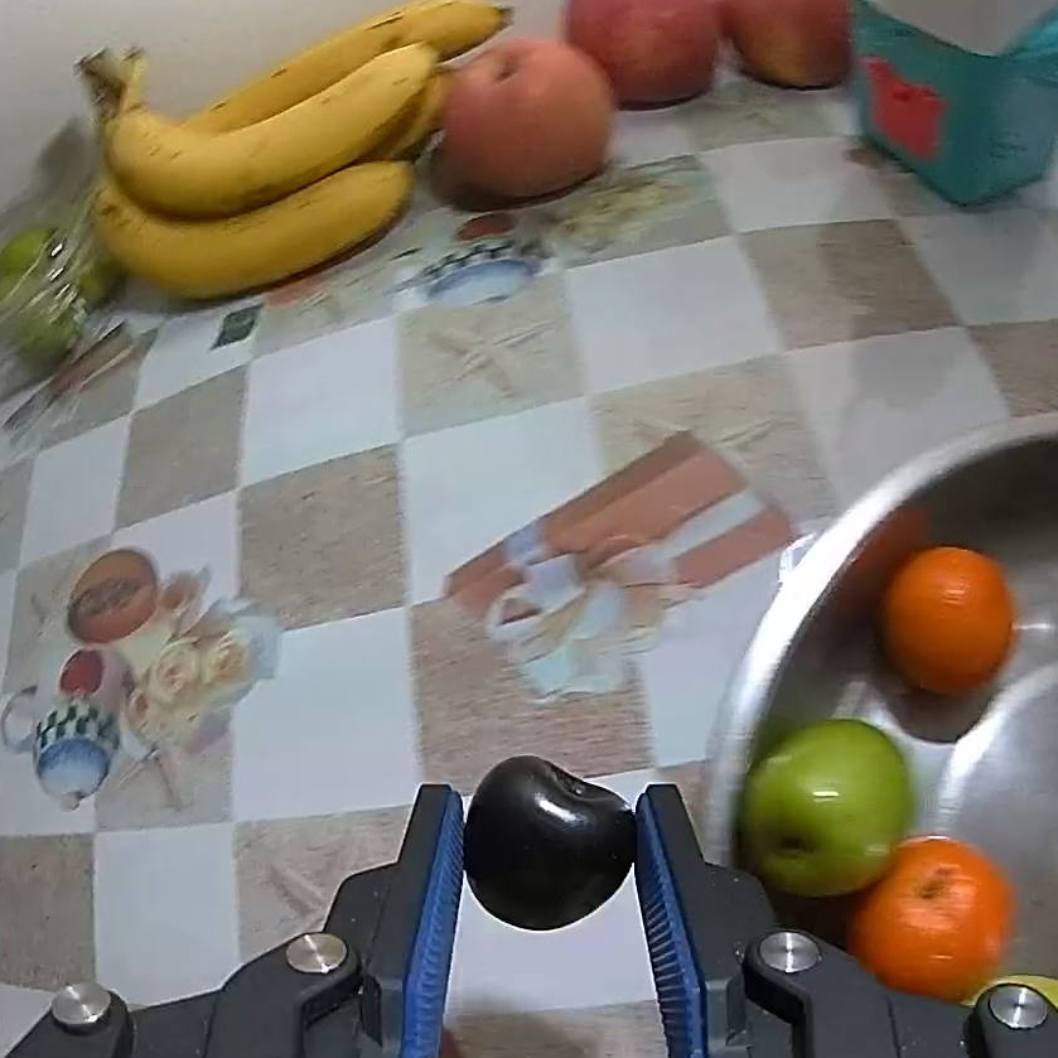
### Relative to the teal box at pixel <967, 121>, tell me if the dark fruit at pixel <546, 837> is right or left in the image.
1: right
2: left
2: left

### To end up at the teal box at pixel <967, 121>, does the dark fruit at pixel <546, 837> have to move farther from the camera or closer to it?
1: closer
2: farther
2: farther

### Judging by the image, which way, down or up, should the teal box at pixel <967, 121> go to reach the dark fruit at pixel <546, 837>?
1: down
2: up
1: down

### Is the dark fruit at pixel <546, 837> narrow enough for gripper fingers that max out at 1 cm?
1: Yes
2: No
2: No

